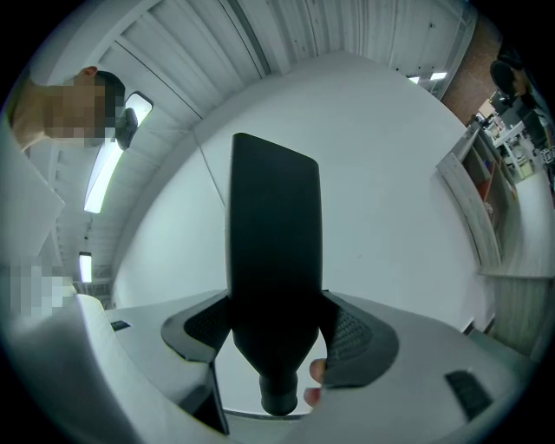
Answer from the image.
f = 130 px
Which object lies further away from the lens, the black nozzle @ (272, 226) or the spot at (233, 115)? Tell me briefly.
the spot at (233, 115)

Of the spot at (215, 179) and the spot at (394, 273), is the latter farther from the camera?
nope

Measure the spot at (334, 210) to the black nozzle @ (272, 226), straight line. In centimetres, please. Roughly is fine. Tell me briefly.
Looks like 53cm.

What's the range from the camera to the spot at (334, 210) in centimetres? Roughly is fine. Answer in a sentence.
The spot at (334, 210) sits about 56cm away.

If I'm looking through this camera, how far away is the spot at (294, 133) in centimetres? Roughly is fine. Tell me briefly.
About 68cm from the camera.

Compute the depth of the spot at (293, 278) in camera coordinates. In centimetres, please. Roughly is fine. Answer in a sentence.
It's roughly 10cm from the lens.

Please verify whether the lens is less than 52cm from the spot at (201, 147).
nope

